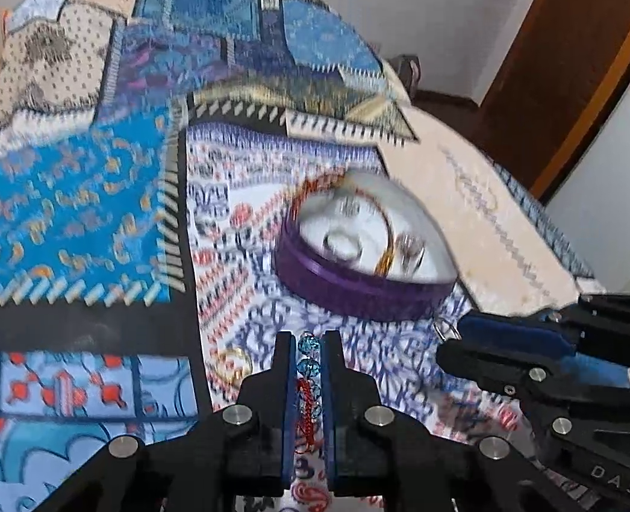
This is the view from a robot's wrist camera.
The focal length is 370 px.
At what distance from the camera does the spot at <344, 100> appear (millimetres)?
Its depth is about 355 millimetres.
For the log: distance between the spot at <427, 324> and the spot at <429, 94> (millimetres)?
It's about 2128 millimetres.
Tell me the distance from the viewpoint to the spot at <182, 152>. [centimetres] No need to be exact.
Approximately 24 centimetres.
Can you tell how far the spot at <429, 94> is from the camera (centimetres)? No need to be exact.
Somewhere near 198 centimetres.
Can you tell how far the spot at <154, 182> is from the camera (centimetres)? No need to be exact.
Approximately 22 centimetres.
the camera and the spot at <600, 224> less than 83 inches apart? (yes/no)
yes
